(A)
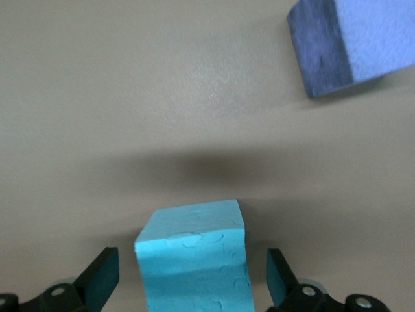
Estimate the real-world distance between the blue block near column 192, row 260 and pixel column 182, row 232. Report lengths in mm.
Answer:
16 mm
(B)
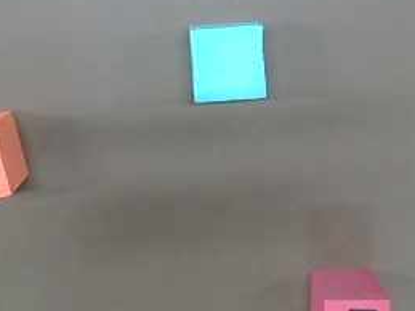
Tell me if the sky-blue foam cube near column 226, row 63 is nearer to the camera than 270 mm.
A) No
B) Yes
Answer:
A) No
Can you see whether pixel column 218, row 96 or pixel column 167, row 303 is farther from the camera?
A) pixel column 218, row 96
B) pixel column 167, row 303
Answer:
B) pixel column 167, row 303
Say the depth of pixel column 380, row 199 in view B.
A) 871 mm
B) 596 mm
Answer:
B) 596 mm
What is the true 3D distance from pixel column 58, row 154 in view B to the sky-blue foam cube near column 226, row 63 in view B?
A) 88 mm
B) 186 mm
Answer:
B) 186 mm
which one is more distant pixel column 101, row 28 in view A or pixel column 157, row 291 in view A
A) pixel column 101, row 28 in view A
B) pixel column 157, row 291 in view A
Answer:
A) pixel column 101, row 28 in view A
